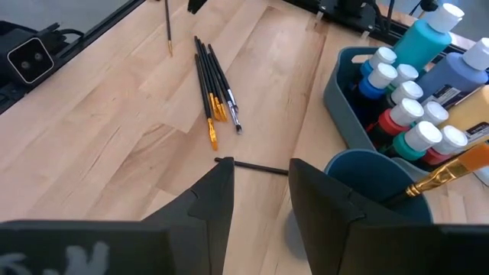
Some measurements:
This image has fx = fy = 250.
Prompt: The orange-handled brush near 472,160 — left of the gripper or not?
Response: No.

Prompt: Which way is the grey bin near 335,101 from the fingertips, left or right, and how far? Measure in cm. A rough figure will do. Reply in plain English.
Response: It's 12cm right.

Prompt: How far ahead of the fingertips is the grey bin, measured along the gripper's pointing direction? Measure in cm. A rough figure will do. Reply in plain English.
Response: I'd say 26cm.

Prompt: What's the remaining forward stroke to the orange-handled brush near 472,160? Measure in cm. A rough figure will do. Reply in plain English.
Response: About 5cm, forward only.

